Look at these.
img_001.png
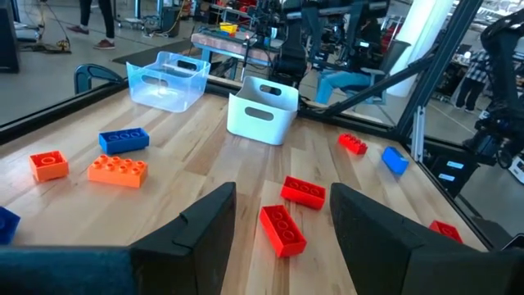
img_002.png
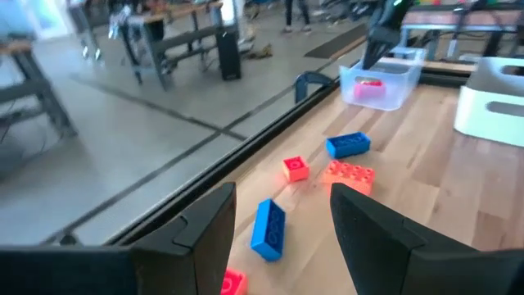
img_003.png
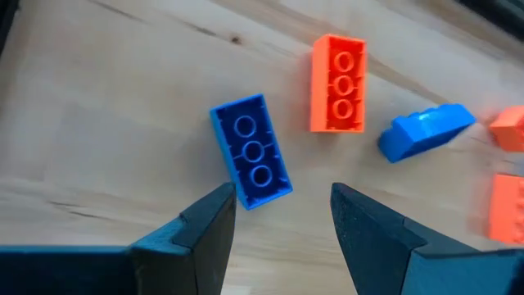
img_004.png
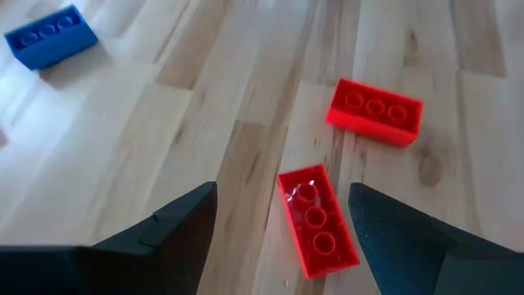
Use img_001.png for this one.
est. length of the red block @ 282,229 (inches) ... 2.7
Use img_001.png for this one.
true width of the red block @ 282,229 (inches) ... 1.5
